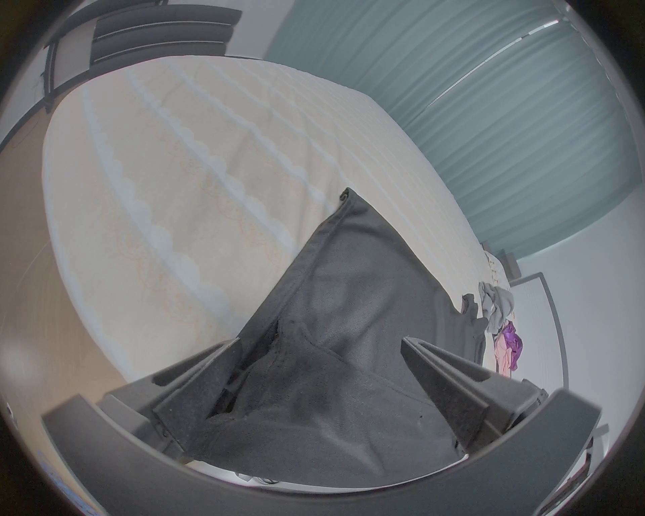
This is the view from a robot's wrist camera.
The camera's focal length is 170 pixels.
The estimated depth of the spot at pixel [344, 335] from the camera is 5.8 inches.
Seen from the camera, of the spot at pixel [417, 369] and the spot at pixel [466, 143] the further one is the spot at pixel [466, 143].
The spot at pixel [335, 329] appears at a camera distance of 5.7 inches.
